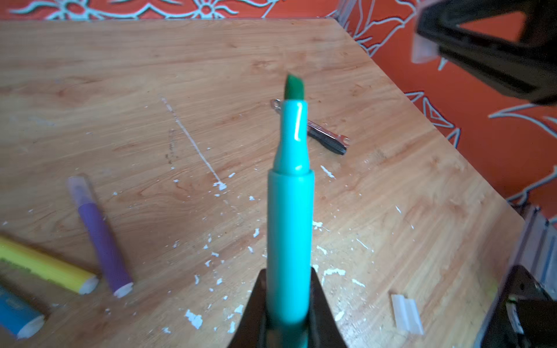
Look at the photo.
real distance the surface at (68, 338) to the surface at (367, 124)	50 centimetres
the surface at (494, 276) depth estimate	33 centimetres
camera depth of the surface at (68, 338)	17 centimetres
